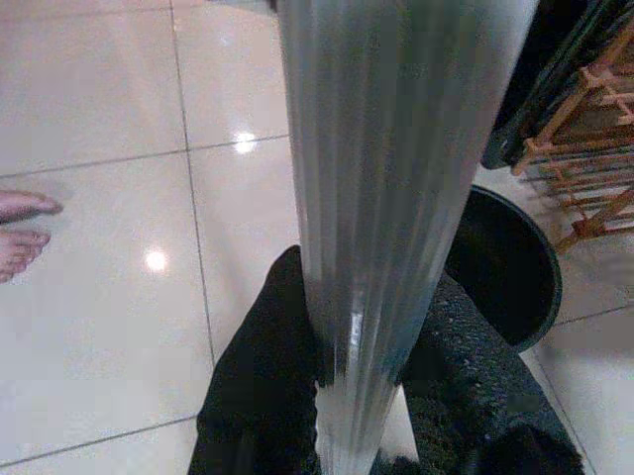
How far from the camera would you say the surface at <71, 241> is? Around 79.6 centimetres.
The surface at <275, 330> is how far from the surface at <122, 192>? They're about 89.7 centimetres apart.
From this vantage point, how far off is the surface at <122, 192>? Roughly 85.4 centimetres.
